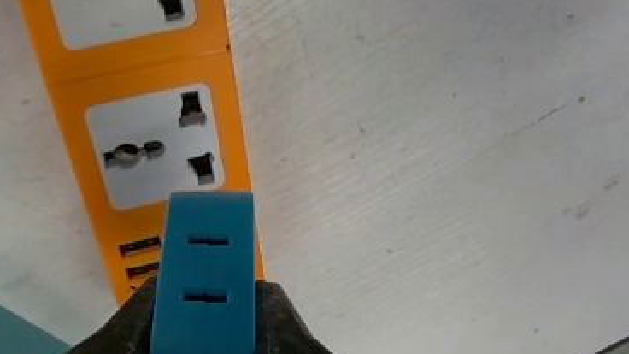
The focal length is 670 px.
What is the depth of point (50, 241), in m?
0.23
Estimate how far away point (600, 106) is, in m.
0.25
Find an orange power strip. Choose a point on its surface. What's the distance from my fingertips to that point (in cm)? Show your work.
Where the fingertips would meet: at (216, 295), depth: about 14.9 cm
Orange power strip: at (125, 12), depth: about 16.5 cm
Forward = object depth - fingertip depth = 16.5 - 14.9 = 1.6 cm
Right of the fingertips: about -2.3 cm
Down from the fingertips: about -6.8 cm
Total distance = sqrt(forward^2 + right^2 + down^2) = sqrt(1.6^2 + (-2.3)^2 + (-6.8)^2) = 7.4 cm
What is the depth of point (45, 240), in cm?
23.2
